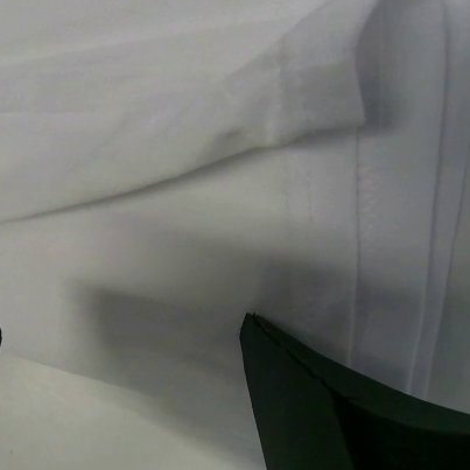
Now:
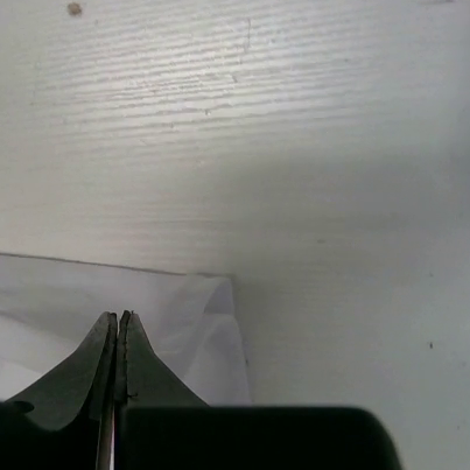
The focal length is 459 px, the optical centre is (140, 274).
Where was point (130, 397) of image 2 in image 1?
on the gripper
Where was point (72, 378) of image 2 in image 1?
on the gripper
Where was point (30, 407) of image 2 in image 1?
on the gripper
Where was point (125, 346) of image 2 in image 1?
on the gripper
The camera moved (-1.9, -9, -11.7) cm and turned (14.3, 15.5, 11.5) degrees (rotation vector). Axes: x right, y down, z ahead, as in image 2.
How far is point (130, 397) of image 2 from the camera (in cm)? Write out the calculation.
Match in image 1: it moves with the camera, so can't triangulate
Depth: about 8.1 cm
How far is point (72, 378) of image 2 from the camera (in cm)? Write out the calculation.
Match in image 1: it moves with the camera, so can't triangulate
Depth: about 9.1 cm
